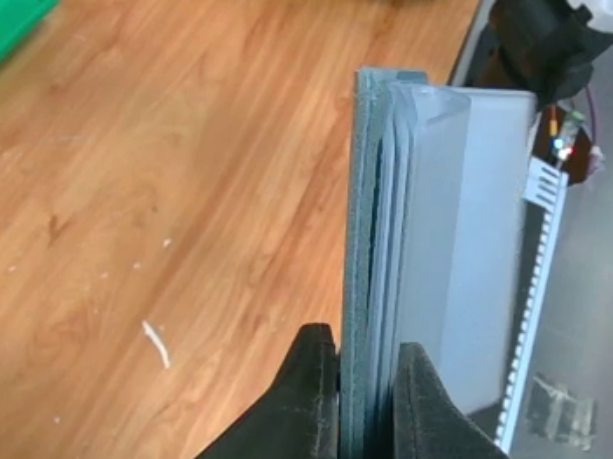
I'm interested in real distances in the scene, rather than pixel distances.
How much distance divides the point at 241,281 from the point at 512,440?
22.1cm

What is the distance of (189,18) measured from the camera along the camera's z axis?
24.12 inches

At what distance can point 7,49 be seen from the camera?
52.2 centimetres

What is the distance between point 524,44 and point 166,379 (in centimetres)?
34.8

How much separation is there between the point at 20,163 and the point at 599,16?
407 millimetres

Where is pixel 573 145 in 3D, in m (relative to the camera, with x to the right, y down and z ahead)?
(0.246, -0.077, 0.676)

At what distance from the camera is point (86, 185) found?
0.521 m

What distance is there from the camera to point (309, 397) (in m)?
0.099

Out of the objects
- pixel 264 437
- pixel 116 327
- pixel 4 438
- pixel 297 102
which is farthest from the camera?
pixel 297 102

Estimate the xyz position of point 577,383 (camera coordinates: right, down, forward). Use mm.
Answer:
(207, 117, 558)

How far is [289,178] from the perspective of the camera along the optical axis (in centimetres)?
57.0

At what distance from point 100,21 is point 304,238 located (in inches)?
8.95

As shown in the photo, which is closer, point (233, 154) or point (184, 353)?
point (184, 353)

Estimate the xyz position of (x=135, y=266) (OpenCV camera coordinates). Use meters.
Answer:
(-0.110, 0.024, 0.505)

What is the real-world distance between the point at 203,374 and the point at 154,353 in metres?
0.033

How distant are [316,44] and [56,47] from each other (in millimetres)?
205

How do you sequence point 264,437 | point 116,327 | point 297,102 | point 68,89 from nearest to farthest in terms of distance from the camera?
1. point 264,437
2. point 116,327
3. point 68,89
4. point 297,102

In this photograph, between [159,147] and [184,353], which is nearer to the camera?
[184,353]

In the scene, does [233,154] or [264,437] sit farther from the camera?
[233,154]

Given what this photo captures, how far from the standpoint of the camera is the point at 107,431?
1.486ft

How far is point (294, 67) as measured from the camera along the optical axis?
621mm

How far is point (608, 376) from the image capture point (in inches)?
22.41

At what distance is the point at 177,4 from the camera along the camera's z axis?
0.615 metres
